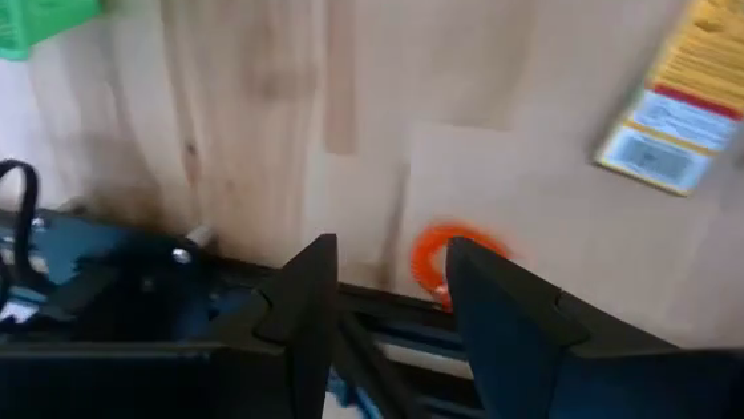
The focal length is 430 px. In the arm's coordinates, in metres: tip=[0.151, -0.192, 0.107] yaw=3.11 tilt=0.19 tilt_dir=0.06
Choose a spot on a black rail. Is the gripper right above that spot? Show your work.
Black rail: pixel (400, 311)
Where the gripper would land: (414, 143)
Error right in the picture: about -0.004 m
Error up in the picture: about -0.099 m
Picture right, in the arm's axes = (cos(yaw), sin(yaw)) = (cos(3.11), sin(3.11)) = (-1.000, 0.032)
Picture up, in the arm's axes = (-sin(yaw), cos(yaw)) = (-0.032, -1.000)
Move = error right * picture right + error up * picture up = -0.004 * (-1.000, 0.032) + (-0.099) * (-0.032, -1.000) = (0.007, 0.099) m
New position = tip + move = (0.151, -0.192) + (0.007, 0.099) = (0.158, -0.093) m
Length of the move = sqrt(0.007^2 + 0.099^2) = 0.099 m
Lined up (within 0.02 m)? 0.099 >= 0.02, so no
